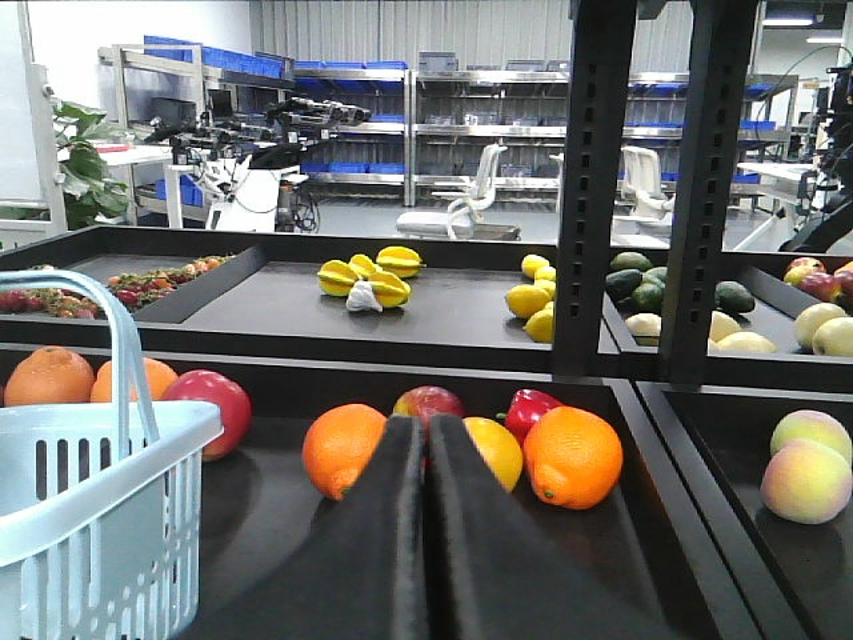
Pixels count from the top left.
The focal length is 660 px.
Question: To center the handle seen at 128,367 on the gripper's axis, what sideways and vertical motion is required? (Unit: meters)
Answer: The sideways and vertical offset from the gripper's axis to the handle seen at 128,367 is 0.175 meters to the left and 0.111 meters down.

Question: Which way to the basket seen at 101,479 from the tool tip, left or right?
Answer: Hmm, left.

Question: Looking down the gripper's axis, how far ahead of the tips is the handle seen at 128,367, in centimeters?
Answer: About 25.6 centimeters.

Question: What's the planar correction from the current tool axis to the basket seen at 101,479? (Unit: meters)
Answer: Go 0.162 meters to the left and 0.136 meters down.

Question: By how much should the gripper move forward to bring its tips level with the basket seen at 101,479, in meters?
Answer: 0.182 meters ahead.

